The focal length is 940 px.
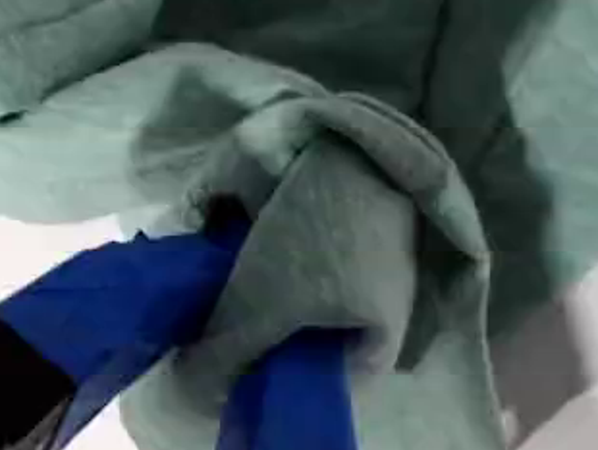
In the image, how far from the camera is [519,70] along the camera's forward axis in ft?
0.632

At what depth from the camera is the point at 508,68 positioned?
19.3 cm

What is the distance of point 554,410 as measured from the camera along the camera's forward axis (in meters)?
0.226

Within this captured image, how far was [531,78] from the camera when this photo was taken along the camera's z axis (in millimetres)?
192

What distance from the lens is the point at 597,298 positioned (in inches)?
8.55

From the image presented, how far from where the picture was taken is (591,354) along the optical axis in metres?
0.220
